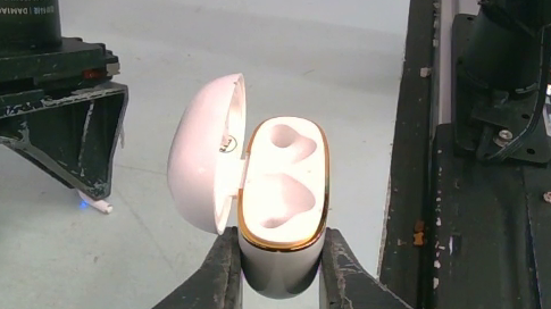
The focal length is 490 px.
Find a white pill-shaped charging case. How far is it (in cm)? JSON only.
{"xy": [274, 177], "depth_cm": 12.5}
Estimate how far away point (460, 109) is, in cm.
38.3
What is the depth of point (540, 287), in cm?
28.8
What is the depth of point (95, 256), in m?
0.294
